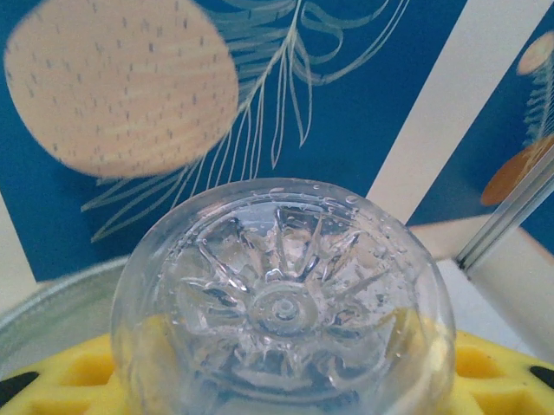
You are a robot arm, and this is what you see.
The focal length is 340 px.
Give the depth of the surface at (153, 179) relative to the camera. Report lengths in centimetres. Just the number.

34.0

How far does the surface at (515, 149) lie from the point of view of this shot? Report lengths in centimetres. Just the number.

55.7

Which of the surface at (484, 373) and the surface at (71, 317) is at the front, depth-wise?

surface at (484, 373)

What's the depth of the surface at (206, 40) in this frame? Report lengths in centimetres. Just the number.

26.7

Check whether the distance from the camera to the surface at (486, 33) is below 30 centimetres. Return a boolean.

False

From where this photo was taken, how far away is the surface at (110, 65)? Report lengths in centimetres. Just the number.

25.4

